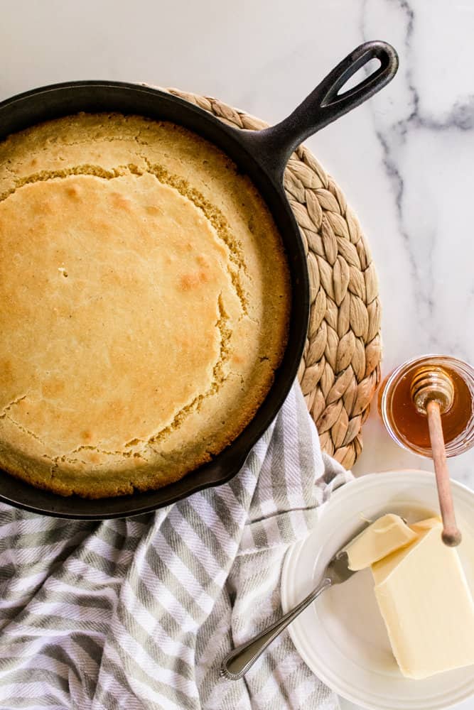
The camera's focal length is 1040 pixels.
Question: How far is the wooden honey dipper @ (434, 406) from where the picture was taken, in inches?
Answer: 25.7 inches or so.

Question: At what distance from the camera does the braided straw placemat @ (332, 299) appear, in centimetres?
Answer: I'd say 64.5 centimetres.

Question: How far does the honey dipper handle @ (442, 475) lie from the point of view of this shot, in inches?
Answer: It's about 24.4 inches away.

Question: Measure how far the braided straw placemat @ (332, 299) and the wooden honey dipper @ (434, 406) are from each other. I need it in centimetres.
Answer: About 9.4 centimetres apart.

